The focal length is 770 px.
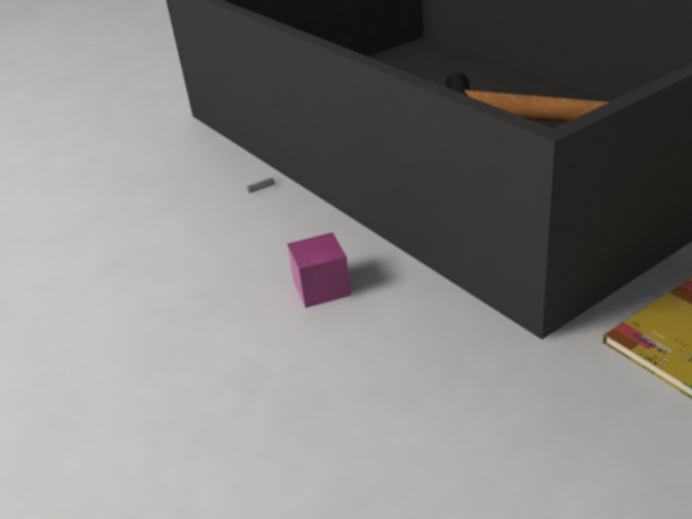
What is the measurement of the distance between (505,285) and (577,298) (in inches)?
2.24

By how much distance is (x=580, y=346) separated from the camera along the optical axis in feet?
1.906

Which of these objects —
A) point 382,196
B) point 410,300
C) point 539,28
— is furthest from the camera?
point 539,28

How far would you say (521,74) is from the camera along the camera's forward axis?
1015 millimetres

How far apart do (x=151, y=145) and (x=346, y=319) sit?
17.12 inches

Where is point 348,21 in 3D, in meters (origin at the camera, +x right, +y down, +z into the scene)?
(0.004, -0.333, 1.074)

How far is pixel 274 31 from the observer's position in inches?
29.09

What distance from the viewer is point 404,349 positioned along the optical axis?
598 mm

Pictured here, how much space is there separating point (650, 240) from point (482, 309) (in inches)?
5.95

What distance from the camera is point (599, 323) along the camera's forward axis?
600mm

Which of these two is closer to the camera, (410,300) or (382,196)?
(410,300)

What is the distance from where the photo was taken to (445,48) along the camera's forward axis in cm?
111.9

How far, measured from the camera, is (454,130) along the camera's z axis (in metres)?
0.575

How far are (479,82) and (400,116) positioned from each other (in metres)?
0.418

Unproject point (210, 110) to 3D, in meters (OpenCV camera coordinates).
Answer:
(-0.166, -0.183, 0.951)

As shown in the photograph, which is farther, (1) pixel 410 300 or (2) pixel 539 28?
(2) pixel 539 28

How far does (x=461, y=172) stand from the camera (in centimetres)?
58.8
